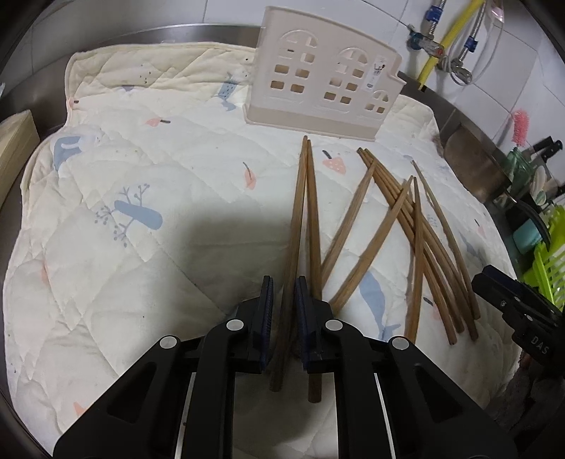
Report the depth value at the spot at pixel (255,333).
7.2 cm.
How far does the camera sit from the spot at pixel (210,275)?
The camera is 12.3 cm from the spot at pixel (210,275).
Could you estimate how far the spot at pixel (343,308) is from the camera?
It's roughly 13.0 cm from the lens.
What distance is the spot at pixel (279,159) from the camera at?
About 20.2 cm.
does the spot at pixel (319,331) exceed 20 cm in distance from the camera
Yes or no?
no
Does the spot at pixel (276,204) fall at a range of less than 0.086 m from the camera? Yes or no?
no
